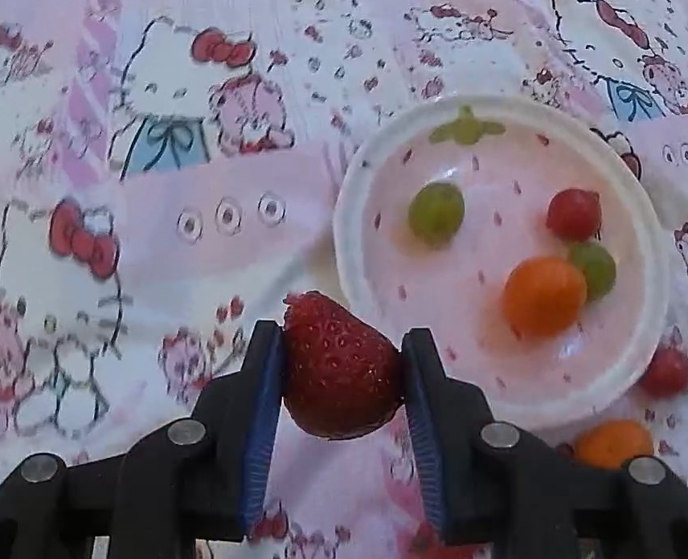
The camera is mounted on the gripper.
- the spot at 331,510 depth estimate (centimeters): 21.3
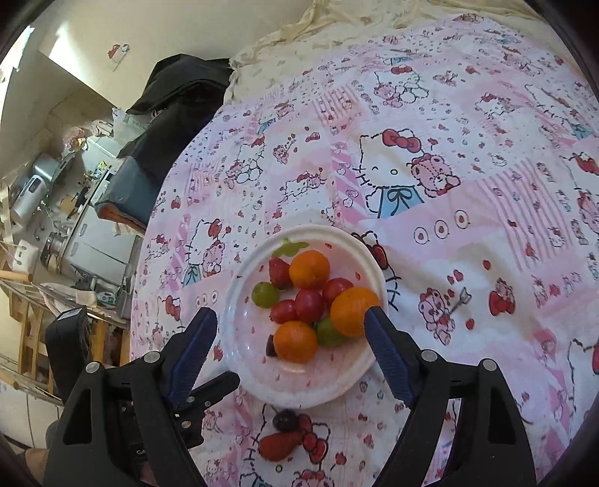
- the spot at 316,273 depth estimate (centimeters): 22.7
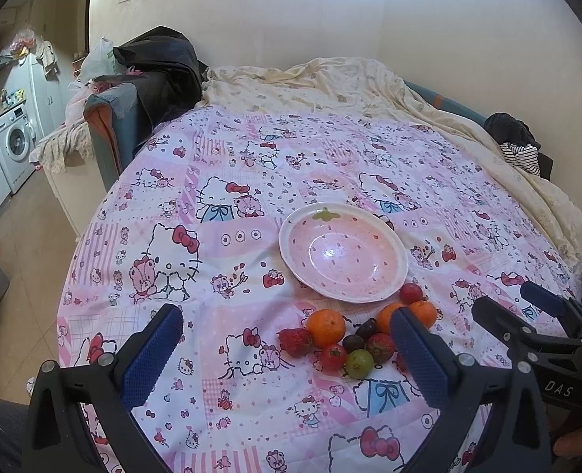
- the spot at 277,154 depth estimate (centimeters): 55.5
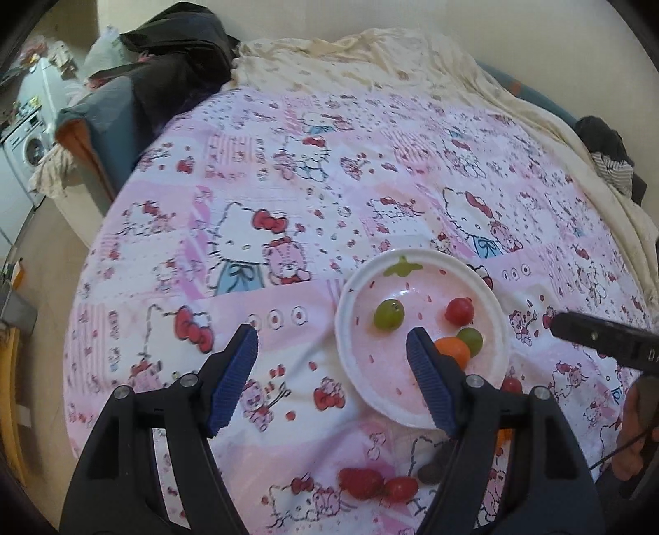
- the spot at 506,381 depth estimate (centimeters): 19.8
